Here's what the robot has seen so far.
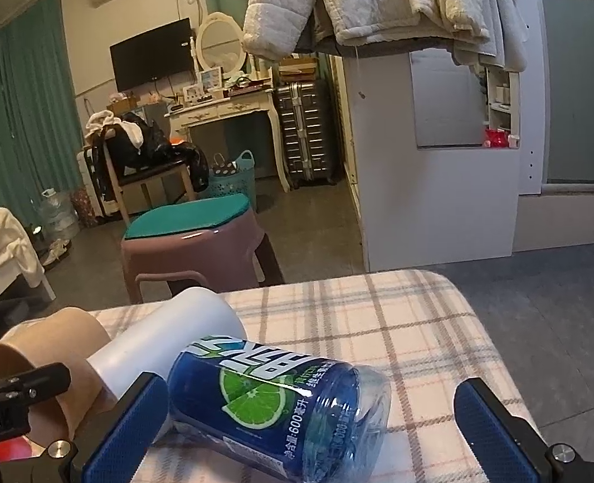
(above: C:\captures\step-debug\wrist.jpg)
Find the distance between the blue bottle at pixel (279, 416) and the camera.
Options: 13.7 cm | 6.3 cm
13.7 cm
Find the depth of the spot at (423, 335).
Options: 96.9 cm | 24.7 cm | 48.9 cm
24.7 cm
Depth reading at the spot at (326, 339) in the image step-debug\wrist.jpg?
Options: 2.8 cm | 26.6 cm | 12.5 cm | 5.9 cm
26.6 cm
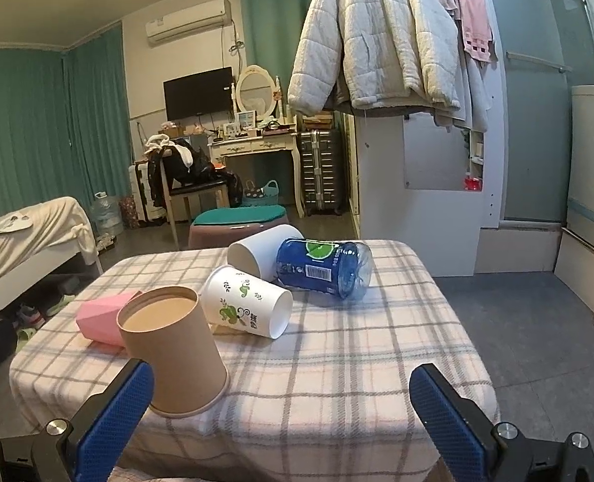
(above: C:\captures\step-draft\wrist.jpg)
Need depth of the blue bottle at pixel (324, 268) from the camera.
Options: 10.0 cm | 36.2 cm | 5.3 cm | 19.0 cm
36.2 cm
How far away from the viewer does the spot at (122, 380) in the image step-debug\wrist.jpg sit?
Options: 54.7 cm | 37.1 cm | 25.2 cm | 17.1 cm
17.1 cm
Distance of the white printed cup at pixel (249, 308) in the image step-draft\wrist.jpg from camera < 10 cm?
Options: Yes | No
No
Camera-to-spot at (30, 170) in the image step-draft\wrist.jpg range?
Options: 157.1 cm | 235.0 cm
235.0 cm
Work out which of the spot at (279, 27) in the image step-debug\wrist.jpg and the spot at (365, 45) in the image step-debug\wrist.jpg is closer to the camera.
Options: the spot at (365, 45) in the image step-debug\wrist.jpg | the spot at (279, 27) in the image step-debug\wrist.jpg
the spot at (279, 27) in the image step-debug\wrist.jpg
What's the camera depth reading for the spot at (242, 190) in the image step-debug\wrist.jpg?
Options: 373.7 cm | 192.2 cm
192.2 cm
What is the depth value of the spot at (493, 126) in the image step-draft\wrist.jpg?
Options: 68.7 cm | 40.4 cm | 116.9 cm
116.9 cm
